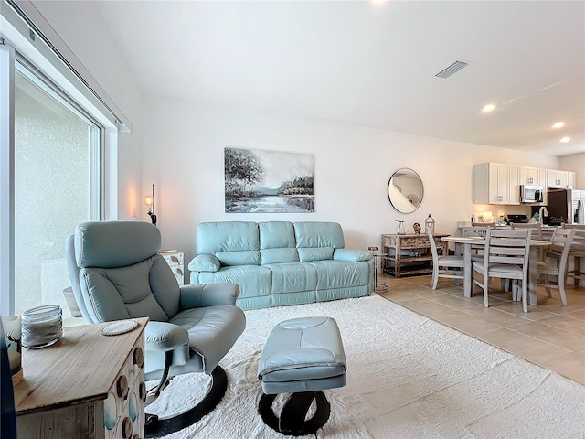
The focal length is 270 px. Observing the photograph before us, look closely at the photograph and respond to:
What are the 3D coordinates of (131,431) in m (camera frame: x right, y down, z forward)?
(-0.53, 0.70, 0.88)

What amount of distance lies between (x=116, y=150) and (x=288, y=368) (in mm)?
2674

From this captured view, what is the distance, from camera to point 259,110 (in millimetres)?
4133

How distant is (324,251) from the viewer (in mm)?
3887

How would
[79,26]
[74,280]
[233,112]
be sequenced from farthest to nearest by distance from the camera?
[233,112] → [79,26] → [74,280]

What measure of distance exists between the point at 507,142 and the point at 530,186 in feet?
3.92

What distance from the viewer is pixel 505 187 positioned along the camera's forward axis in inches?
227

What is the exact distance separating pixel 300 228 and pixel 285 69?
2.10 metres

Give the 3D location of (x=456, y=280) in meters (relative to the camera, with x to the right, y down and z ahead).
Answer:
(2.64, 0.98, 4.31)

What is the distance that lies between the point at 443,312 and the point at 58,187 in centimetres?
385

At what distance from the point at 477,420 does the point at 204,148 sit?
3998 mm

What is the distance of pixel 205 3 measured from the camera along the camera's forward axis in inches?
81.1

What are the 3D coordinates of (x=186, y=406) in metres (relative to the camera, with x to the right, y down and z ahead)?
(-0.61, 1.08, 1.55)

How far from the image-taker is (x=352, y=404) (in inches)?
61.0

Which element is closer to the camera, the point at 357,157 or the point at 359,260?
the point at 359,260

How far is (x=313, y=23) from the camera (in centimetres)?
226

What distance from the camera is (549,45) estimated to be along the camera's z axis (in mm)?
2512

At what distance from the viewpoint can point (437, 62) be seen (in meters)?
2.81

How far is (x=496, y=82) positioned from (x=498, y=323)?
2.76m

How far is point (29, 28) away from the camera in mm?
1351

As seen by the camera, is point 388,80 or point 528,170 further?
point 528,170

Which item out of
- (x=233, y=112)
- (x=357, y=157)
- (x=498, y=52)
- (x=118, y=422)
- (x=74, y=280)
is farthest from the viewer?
(x=357, y=157)

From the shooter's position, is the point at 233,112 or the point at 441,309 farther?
the point at 233,112
